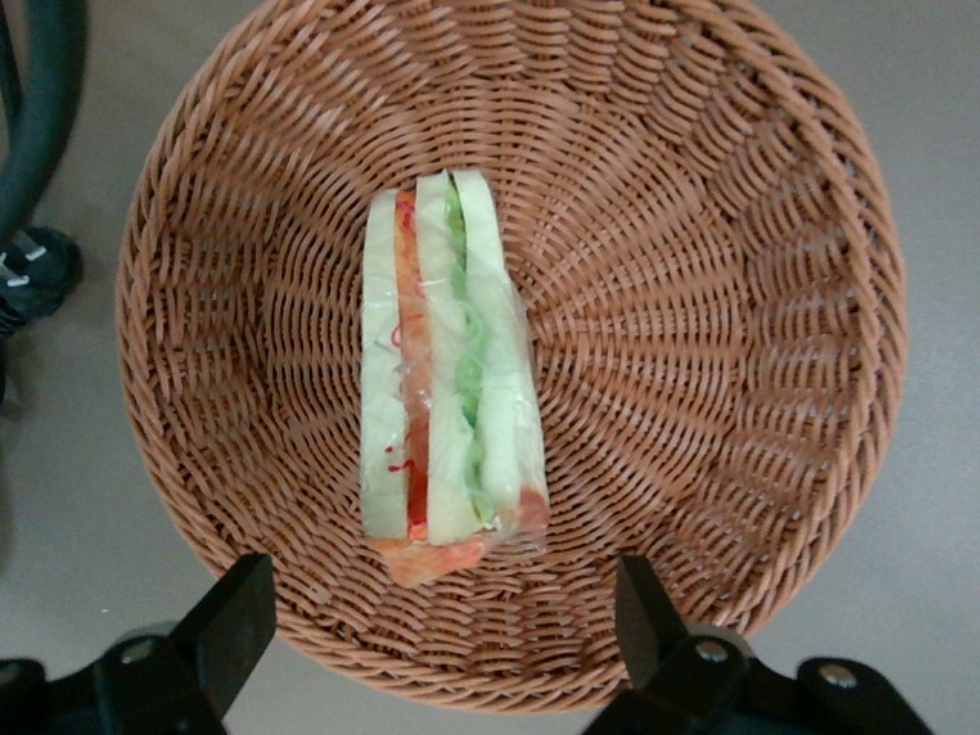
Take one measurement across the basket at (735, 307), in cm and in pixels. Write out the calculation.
Physical span ≈ 29.2 cm
Edges: (120, 356), (905, 356)
Span in the image = 905 - 120 = 785 px
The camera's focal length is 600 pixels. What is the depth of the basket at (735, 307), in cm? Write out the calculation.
Depth = focal length * physical span / span in the image = 600 * 29.2 / 785 = 22.3 cm
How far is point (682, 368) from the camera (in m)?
0.251
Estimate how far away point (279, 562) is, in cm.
25.6
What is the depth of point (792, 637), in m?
0.270
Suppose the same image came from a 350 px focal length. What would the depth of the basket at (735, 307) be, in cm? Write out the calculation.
Depth = focal length * physical span / span in the image = 350 * 29.2 / 785 = 13.0 cm
